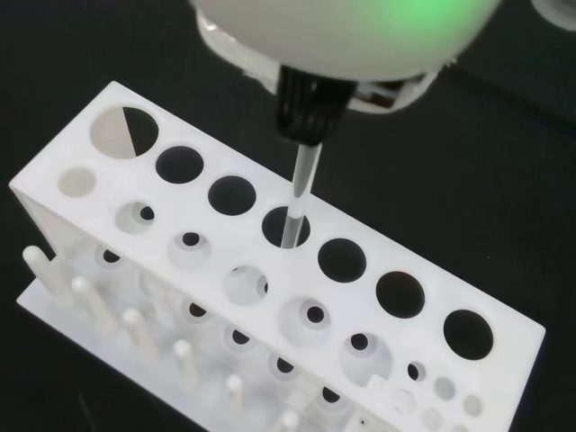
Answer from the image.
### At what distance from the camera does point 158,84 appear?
About 38.1 cm from the camera.

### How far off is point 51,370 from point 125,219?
Approximately 9.7 cm.

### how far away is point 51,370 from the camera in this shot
Looks like 29.2 cm.

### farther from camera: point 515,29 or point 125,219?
Point 515,29 sits farther back.

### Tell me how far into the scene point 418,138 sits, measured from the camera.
It's roughly 38.4 cm from the lens.

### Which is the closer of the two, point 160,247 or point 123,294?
Point 160,247 sits closer.

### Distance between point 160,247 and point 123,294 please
I get 8.8 cm.

